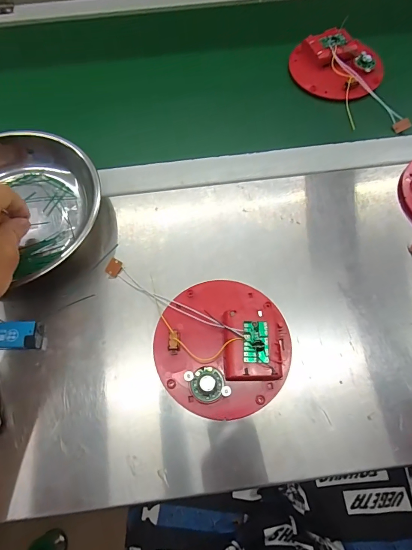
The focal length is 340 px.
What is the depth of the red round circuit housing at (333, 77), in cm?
45.0
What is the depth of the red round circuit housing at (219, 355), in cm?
30.2
